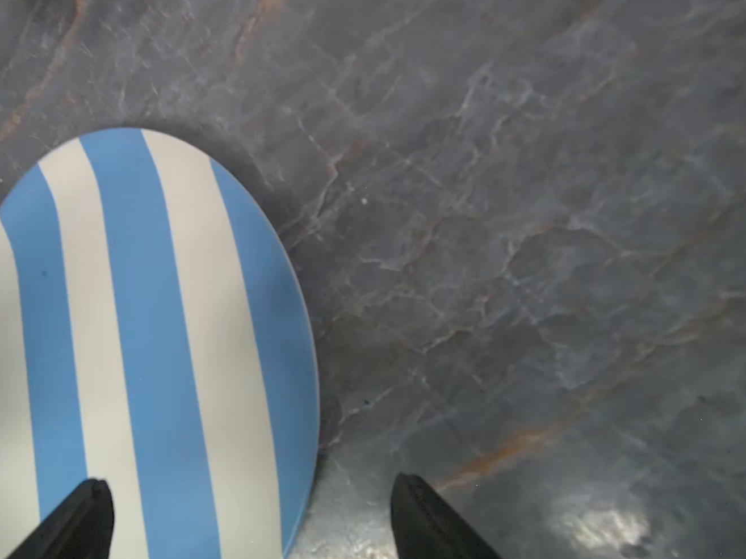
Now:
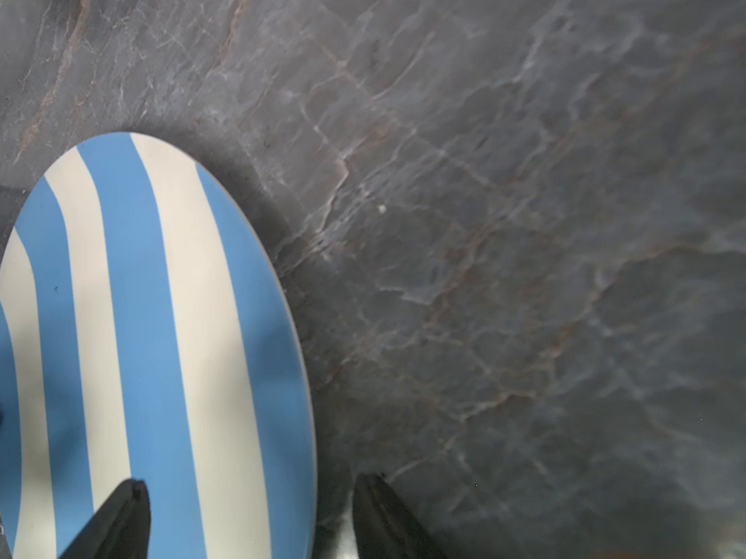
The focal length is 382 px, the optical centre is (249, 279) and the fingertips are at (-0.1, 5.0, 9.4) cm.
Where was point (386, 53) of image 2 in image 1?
[366, 86]
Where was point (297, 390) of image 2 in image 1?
[300, 326]
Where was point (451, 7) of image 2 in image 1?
[413, 60]
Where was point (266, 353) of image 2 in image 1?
[269, 298]
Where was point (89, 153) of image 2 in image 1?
[92, 145]
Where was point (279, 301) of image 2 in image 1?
[283, 258]
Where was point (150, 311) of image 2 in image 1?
[158, 286]
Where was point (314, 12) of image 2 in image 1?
[309, 49]
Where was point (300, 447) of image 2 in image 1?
[303, 375]
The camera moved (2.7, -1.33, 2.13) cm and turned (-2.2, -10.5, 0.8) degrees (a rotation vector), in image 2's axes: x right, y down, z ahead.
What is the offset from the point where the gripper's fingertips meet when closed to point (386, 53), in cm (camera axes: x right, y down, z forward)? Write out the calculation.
In image 1: (366, 86)
Lens distortion: small
With the camera's turn undone = (366, 86) rotated by (2.2, 10.5, -0.8) degrees = (449, 49)
Shift in x = 449 - 386 = 63 px
Pixels from centre = 449 - 249 = 200 px
Depth = (focal length * move right - pixels from centre * move ahead) / shift = (382 * 2.7 - 200 * 2.13) / 63 = (1031.4 - 426) / 63 = 605.4 / 63 = 9.6 cm
Right of the camera ≈ 3.4 cm
Down from the camera ≈ -5.3 cm
Offset = (right, down, depth) - fingertips = (3.4, -5.3, 9.6) - (-0.1, 5.0, 9.4) = (3.5, -10.3, 0.2) cm
Would closing now pinch that exact spot? no
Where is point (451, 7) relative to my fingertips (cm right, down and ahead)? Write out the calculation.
In image 1: (413, 60)
Lens distortion: small
With the camera's turn undone = (413, 60) rotated by (2.2, 10.5, -0.8) degrees = (506, 12)
Shift in x = 506 - 451 = 55 px
Pixels from centre = 506 - 249 = 257 px
Depth = (focal length * move right - pixels from centre * move ahead) / shift = (382 * 2.7 - 257 * 2.13) / 55 = (1031.4 - 547.41) / 55 = 483.99 / 55 = 8.8 cm
Right of the camera ≈ 4.7 cm
Down from the camera ≈ -5.9 cm
Offset = (right, down, depth) - fingertips = (4.7, -5.9, 8.8) - (-0.1, 5.0, 9.4) = (4.8, -10.9, -0.6) cm
Would closing now pinch that exact spot? no
